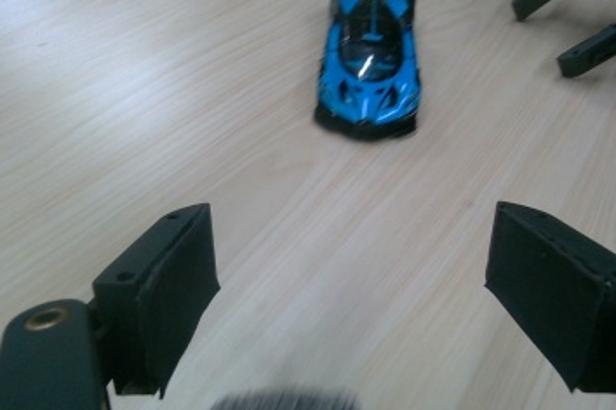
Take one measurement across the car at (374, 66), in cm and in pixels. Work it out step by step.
True size ≈ 6.3 cm
Edges: (321, 66), (416, 66)
Size in the image = 416 − 321 = 95 px
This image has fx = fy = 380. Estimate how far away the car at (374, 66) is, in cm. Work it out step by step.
Distance from the camera = focal length × true size ÷ size in the image = 380 × 6.3 ÷ 95 = 25.2 cm
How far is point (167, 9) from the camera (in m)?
0.322
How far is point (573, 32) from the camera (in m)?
0.331
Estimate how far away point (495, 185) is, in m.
0.224
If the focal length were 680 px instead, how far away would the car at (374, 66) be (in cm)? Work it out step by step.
Distance from the camera = focal length × true size ÷ size in the image = 680 × 6.3 ÷ 95 = 45.1 cm
